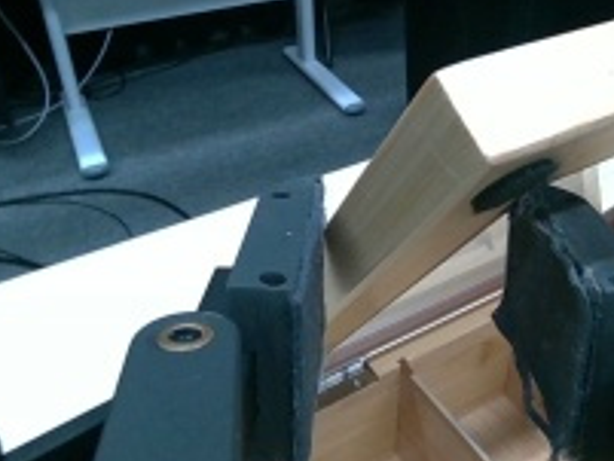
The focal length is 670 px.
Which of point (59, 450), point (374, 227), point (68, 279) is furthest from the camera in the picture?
point (68, 279)

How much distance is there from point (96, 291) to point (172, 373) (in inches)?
16.15

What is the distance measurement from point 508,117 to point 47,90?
2151 millimetres

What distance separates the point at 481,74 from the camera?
75 mm

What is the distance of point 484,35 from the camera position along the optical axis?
1.58 metres

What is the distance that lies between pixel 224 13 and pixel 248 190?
0.99m

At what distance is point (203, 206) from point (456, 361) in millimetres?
1353

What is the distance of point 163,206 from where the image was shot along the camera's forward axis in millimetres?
1637

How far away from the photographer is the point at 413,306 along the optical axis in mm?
316

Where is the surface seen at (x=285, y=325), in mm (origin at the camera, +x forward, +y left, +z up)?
(77, 2, -11)

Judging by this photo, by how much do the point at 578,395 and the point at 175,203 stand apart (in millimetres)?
1601

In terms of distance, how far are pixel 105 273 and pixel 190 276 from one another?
6.0 centimetres

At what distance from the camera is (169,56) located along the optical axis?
2.33m

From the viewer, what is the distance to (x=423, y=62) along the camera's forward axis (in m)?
1.77

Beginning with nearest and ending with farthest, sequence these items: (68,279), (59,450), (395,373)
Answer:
(59,450)
(395,373)
(68,279)

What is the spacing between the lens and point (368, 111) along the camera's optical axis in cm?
197.1

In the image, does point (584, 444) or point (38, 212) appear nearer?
point (584, 444)

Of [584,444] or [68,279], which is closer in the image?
[584,444]

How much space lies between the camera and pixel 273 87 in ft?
7.01

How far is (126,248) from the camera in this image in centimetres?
48.9

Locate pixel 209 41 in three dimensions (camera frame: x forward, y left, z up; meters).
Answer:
(2.384, 0.346, 0.680)

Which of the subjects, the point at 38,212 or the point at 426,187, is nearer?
the point at 426,187

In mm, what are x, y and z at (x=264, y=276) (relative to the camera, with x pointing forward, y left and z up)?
(80, 5, -5)
